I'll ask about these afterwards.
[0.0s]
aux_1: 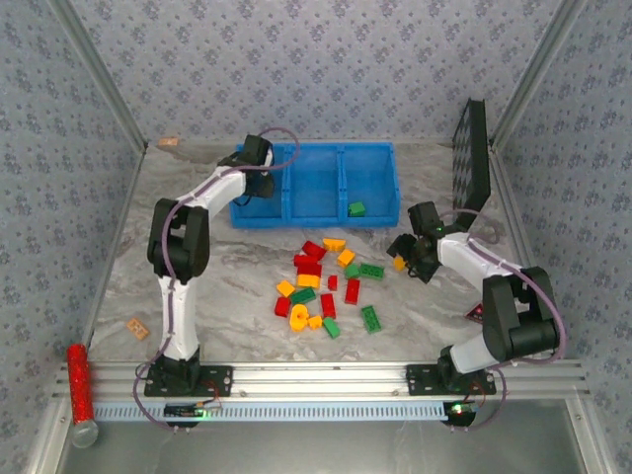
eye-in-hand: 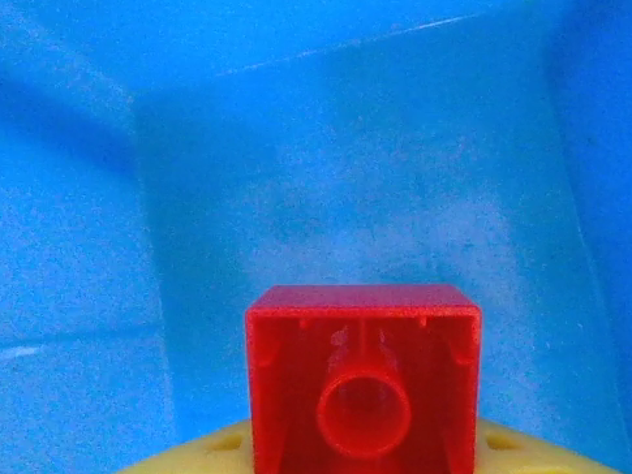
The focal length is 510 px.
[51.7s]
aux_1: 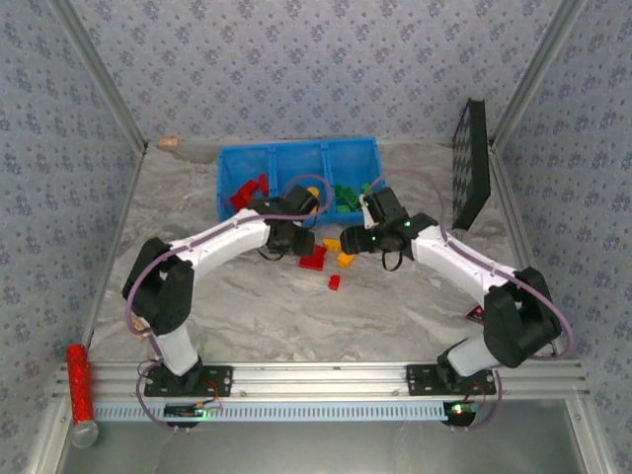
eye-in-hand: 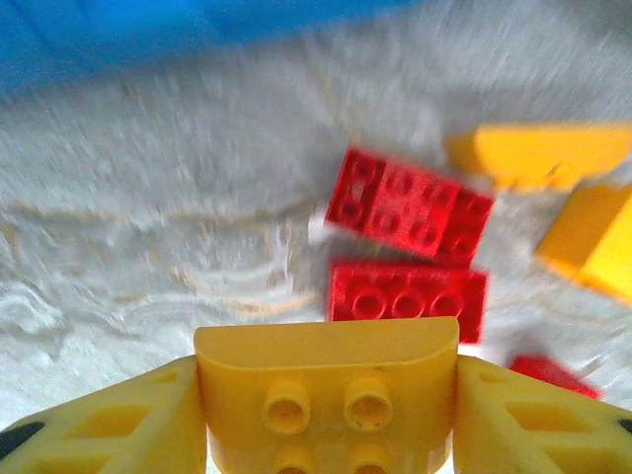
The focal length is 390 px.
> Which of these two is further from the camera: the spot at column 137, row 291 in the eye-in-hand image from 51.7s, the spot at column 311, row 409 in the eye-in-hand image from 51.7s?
spot at column 137, row 291 in the eye-in-hand image from 51.7s
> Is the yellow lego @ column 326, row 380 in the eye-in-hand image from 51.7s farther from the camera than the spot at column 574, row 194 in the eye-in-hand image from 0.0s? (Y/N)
N.
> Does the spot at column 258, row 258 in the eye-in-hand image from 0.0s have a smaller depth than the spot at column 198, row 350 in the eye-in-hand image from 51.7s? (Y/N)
N.
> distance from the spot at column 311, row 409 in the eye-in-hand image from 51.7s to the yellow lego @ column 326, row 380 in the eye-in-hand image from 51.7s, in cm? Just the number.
0.7
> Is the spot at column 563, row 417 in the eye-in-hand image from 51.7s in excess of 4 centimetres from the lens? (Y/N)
Y.
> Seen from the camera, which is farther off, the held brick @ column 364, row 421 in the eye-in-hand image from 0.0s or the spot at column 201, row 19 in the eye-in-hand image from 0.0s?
spot at column 201, row 19 in the eye-in-hand image from 0.0s
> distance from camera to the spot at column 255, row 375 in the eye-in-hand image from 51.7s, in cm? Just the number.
7.6
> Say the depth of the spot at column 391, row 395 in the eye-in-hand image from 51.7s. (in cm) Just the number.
7.8
